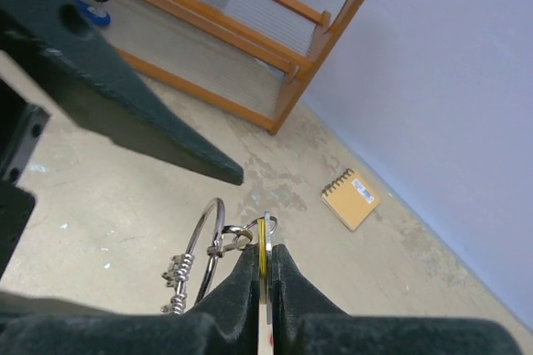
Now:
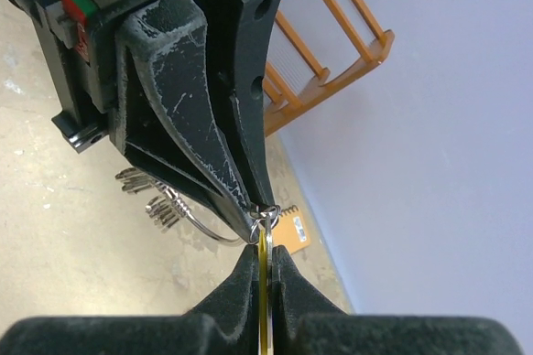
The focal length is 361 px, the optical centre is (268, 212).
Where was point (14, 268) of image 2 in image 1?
hidden
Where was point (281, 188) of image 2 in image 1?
[328, 157]
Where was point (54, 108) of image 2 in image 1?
[79, 171]
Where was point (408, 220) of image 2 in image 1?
[481, 134]
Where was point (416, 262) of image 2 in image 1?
[507, 177]
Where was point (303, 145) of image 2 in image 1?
[333, 102]
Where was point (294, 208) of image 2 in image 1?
[349, 171]
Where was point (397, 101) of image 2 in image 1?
[416, 9]
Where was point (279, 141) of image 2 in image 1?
[307, 109]
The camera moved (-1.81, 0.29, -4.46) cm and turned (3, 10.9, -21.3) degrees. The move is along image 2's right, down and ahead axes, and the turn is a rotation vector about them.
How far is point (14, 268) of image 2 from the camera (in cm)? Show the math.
Match in image 1: hidden, so can't triangulate
Depth ≈ 39.0 cm
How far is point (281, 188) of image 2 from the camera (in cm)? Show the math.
Match in image 1: (328, 157)
Lens distortion: small
With the camera's turn undone = (328, 157) rotated by (-3, -10.9, 21.3) degrees = (272, 189)
Disparity in x = 272 − 281 = -9 px, too small to triangulate
Depth ≈ 73.5 cm
